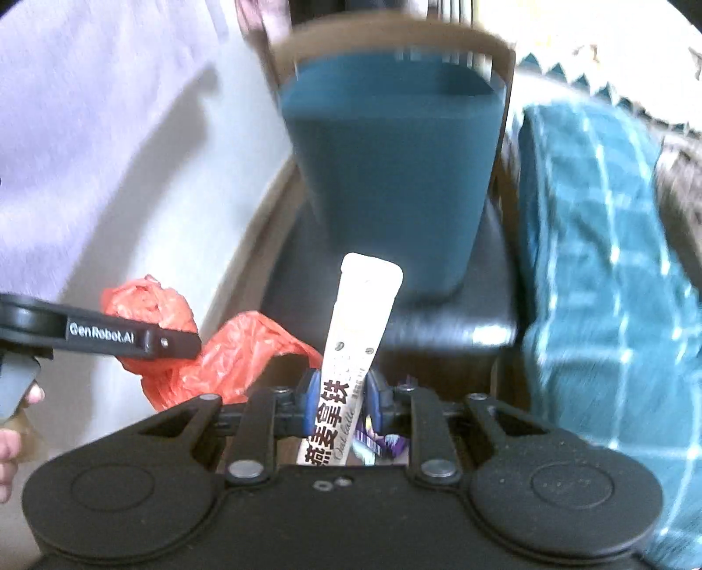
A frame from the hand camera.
<question>depth of pixel 488,292
1. 18 in
2. 82 in
3. 176 in
4. 39 in</question>
<answer>1</answer>
<question>For this image, is the camera closer to the teal bin at 391,176 or not, when compared with pixel 252,101?
1. Yes
2. No</question>
<answer>1</answer>
<question>From this vantage point, how far off is pixel 523,91?
1. 27 in
2. 44 in
3. 70 in
4. 17 in</question>
<answer>2</answer>
<question>Depth of pixel 567,356 from the viewer?
1. 20 in
2. 11 in
3. 6 in</question>
<answer>2</answer>
<question>Tell me the distance from the viewpoint to pixel 191,75.
1. 62 in
2. 35 in
3. 110 in
4. 20 in</question>
<answer>4</answer>
<question>How much is the distance from pixel 523,91 to the teal bin at 391,176?
1. 55 in
2. 114 in
3. 80 in
4. 39 in</question>
<answer>1</answer>
<question>quick q: pixel 594,251 under 8.6 in from the cam?
1. No
2. Yes</question>
<answer>1</answer>
